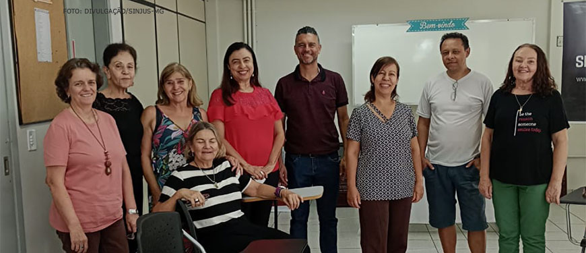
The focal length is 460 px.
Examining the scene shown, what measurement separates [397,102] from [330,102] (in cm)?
46

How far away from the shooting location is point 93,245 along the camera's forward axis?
2252 mm

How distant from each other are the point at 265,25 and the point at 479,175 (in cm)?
385

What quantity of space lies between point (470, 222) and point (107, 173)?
7.42ft

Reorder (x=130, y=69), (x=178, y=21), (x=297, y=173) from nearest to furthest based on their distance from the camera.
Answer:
(x=130, y=69)
(x=297, y=173)
(x=178, y=21)

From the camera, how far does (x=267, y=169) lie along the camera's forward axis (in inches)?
111

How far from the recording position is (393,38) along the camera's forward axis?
5.81 metres

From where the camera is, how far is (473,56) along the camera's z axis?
5730 mm

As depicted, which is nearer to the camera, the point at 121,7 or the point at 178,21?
the point at 121,7

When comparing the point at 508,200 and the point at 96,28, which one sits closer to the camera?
the point at 508,200

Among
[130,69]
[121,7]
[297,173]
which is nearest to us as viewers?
[130,69]

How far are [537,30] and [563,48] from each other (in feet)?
1.23

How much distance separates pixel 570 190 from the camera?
18.9 feet

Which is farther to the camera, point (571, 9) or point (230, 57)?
point (571, 9)

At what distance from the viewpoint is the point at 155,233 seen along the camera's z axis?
1.99m

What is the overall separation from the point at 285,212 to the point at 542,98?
3.26 meters

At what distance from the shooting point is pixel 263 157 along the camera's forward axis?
9.30 feet

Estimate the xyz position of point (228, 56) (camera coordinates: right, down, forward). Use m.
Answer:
(-0.39, -0.43, 2.82)

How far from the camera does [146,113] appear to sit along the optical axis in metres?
2.60

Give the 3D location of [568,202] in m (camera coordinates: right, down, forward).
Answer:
(1.44, 0.40, 2.43)

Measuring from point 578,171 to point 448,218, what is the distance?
3617mm

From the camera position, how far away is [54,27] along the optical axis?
286 centimetres

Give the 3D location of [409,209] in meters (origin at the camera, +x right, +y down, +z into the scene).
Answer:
(0.71, 0.50, 2.81)
